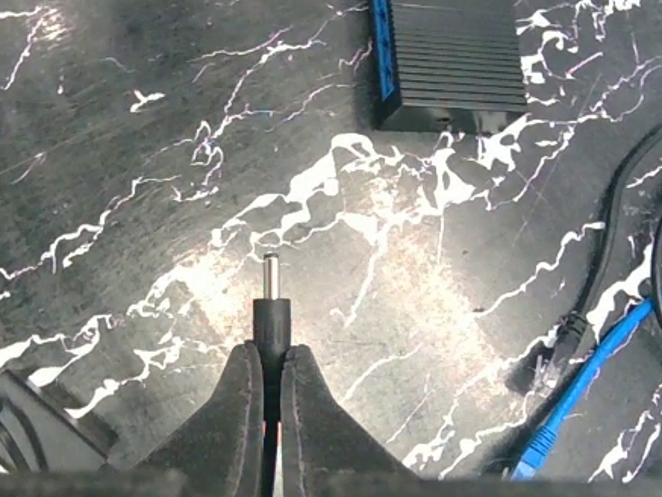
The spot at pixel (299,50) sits 317 mm from the camera.
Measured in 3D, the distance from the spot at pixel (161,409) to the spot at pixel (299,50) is 178 mm.
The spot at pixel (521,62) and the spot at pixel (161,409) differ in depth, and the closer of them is the spot at pixel (161,409).
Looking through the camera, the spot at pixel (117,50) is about 290 mm away.
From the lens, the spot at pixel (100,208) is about 274 mm away.
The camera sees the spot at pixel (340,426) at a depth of 95 mm.
